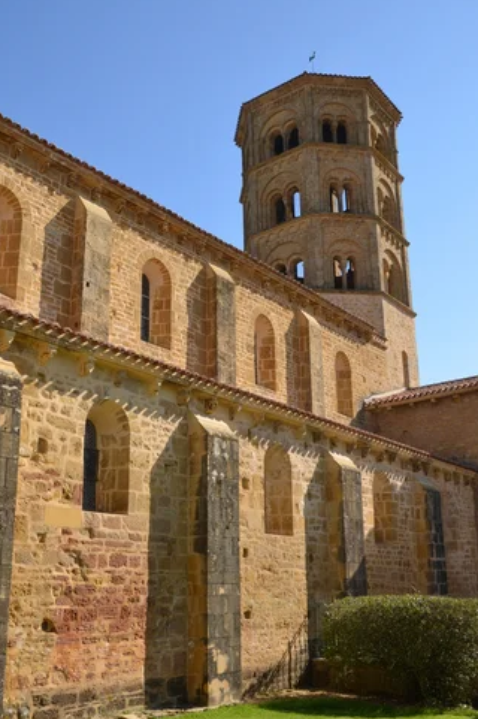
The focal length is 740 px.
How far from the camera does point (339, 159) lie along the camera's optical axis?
2717 centimetres

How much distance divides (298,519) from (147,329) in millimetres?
5028

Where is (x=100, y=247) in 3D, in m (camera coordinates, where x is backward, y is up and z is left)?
(-14.10, 2.12, 2.62)

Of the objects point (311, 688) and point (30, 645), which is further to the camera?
point (311, 688)

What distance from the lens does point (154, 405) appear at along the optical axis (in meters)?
11.4

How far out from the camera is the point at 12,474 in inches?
343

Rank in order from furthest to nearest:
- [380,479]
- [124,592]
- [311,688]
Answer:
[380,479] > [311,688] > [124,592]

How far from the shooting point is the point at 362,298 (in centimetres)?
2541

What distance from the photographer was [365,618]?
11733 mm

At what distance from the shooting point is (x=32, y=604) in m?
8.92

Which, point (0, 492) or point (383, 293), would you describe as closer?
point (0, 492)

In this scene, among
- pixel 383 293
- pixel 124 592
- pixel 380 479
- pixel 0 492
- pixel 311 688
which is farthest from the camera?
pixel 383 293

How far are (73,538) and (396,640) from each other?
5311 mm

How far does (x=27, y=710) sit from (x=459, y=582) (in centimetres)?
1317

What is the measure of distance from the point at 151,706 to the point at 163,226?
9.72m

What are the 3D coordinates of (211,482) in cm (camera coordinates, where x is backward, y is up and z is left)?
(-1153, -193, 43)

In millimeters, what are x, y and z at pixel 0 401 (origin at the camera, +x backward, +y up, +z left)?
(-8766, -498, 2827)

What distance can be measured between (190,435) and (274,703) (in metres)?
4.31

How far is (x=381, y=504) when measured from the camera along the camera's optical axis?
16.9 m

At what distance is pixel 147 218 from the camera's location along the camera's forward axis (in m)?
15.8

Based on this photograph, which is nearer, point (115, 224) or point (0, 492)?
point (0, 492)

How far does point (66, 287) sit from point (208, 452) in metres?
4.40

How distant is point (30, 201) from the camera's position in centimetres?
1340
